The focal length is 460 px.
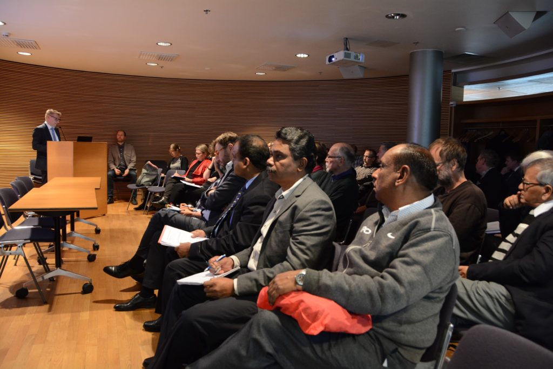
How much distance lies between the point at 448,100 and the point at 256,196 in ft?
23.1

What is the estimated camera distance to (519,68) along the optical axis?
8039mm

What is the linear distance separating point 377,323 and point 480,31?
225 inches

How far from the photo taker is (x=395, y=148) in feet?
6.59

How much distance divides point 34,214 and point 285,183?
181 inches

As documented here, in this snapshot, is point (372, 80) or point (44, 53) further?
point (372, 80)

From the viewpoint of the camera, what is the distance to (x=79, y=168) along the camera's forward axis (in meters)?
7.98

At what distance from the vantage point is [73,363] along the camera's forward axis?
2963 millimetres

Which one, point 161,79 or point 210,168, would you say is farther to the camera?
point 161,79

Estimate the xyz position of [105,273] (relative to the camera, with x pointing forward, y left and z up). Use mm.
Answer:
(4934, 1847, -963)

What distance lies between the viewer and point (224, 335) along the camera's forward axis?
2225 mm

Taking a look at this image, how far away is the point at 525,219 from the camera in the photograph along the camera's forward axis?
2.60 m

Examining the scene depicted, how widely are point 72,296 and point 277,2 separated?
3.77m

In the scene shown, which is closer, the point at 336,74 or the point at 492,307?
the point at 492,307

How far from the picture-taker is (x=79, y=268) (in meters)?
5.09

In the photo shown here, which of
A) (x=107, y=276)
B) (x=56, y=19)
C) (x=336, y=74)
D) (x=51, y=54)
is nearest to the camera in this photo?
(x=107, y=276)

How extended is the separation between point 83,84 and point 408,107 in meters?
7.28

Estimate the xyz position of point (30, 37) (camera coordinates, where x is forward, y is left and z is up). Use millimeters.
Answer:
(7117, 3834, 2290)

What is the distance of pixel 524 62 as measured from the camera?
7.93 m

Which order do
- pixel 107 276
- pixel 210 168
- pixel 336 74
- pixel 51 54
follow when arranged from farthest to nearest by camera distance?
1. pixel 336 74
2. pixel 51 54
3. pixel 210 168
4. pixel 107 276

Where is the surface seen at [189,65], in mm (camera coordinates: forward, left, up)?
(9297, 1765, 2430)

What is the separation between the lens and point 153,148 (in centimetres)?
1132

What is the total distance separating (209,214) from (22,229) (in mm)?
1789
